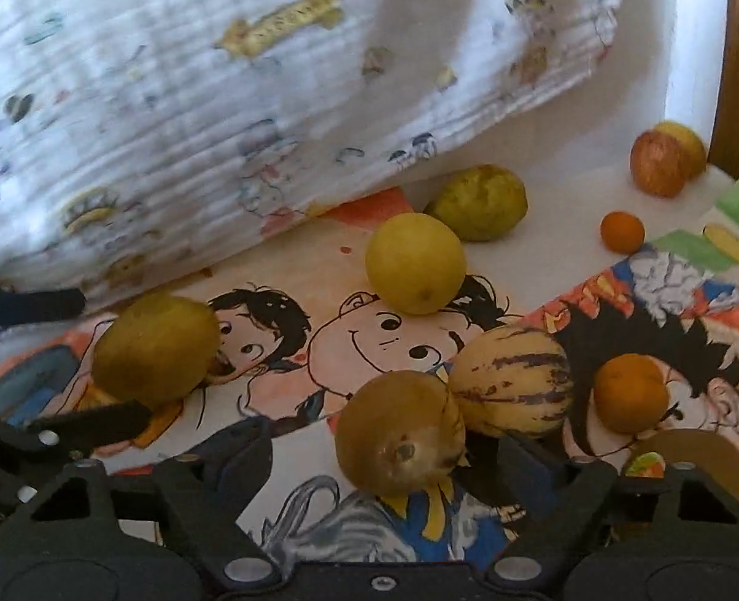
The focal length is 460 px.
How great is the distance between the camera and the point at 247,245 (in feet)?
0.928

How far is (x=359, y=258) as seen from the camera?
308mm

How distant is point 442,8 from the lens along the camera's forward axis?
25.1 cm

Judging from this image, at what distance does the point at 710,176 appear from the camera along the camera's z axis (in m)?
0.377

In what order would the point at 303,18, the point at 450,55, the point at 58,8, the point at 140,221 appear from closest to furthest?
the point at 58,8, the point at 303,18, the point at 140,221, the point at 450,55

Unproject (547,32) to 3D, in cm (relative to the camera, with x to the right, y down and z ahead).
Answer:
(12.7, -19.6, 27.4)

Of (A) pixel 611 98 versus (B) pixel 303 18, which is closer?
(B) pixel 303 18

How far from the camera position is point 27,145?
0.584 feet

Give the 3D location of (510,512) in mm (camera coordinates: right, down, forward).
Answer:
(56, 84, 163)

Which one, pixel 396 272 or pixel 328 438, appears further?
pixel 396 272

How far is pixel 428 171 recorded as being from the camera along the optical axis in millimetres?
332

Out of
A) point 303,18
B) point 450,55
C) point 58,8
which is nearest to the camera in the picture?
point 58,8

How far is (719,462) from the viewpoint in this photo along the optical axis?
114 millimetres

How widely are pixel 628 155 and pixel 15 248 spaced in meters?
0.533

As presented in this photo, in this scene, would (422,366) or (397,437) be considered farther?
(422,366)

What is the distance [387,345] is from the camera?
24.7cm

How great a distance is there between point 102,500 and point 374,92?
258mm

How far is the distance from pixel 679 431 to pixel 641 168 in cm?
30.8

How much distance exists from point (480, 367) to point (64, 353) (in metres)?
0.259

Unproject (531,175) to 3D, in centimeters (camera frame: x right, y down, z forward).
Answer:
(14.2, -11.2, 37.9)

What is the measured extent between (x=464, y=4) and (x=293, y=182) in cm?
16.5

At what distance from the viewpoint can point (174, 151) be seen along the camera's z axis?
0.220 m

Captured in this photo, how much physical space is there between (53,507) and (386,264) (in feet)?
0.658
